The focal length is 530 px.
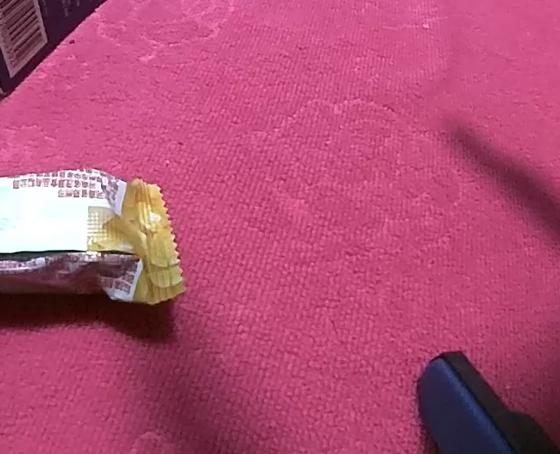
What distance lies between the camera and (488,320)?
12.2cm

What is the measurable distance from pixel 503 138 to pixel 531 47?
6.5 centimetres

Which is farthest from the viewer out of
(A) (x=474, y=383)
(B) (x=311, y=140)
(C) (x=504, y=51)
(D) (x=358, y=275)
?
(C) (x=504, y=51)

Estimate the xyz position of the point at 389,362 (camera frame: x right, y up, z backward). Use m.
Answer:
(0.025, -0.030, -0.114)

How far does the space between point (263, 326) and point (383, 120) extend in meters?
0.076

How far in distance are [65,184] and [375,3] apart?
14.9 centimetres

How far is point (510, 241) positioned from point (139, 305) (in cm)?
9.8

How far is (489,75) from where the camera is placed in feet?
0.584

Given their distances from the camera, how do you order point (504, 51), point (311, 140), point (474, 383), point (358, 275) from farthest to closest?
point (504, 51) > point (311, 140) > point (358, 275) > point (474, 383)

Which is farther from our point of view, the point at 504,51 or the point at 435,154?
the point at 504,51

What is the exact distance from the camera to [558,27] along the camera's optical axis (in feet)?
0.685

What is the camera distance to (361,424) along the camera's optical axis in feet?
0.346

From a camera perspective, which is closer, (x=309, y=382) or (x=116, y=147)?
(x=309, y=382)

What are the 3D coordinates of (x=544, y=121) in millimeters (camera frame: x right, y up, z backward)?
(94, 35, -168)

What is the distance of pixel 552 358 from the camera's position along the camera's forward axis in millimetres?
118

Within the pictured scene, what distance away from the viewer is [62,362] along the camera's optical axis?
0.341 ft

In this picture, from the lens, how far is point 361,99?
6.33 inches

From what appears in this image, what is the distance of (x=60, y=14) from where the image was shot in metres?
0.156

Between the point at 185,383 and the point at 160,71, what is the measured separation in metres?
0.099

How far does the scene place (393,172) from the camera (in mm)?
145

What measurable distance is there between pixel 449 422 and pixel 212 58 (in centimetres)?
12.8

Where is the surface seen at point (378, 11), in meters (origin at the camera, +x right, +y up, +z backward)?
(0.040, 0.082, -0.192)
